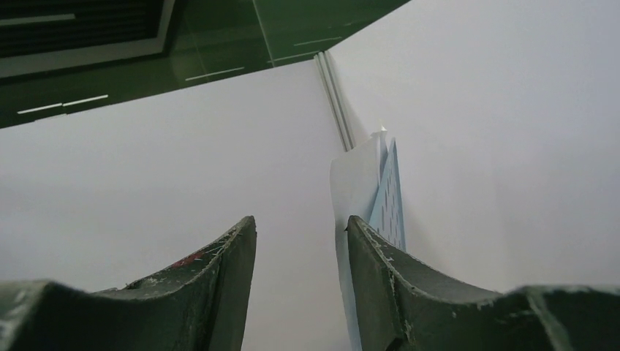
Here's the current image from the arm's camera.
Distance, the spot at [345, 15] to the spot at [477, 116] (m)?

The distance of the spot at [345, 15] from the spot at [477, 116] is about 2.21 metres.

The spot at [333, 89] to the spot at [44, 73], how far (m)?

Taking depth into account, the spot at [333, 89] and the spot at [44, 73] are 2.89 metres apart.

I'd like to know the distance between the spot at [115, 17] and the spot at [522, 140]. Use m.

distance from the spot at [115, 17] to the spot at [522, 140] is roughly 3.23 metres

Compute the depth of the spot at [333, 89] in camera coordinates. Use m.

The depth of the spot at [333, 89] is 1.00 metres.

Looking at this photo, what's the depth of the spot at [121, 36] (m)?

Seen from the camera, the spot at [121, 36] lies at a depth of 2.78 metres.

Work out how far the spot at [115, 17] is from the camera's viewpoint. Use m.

The picture puts the spot at [115, 17] at a depth of 2.70 metres.

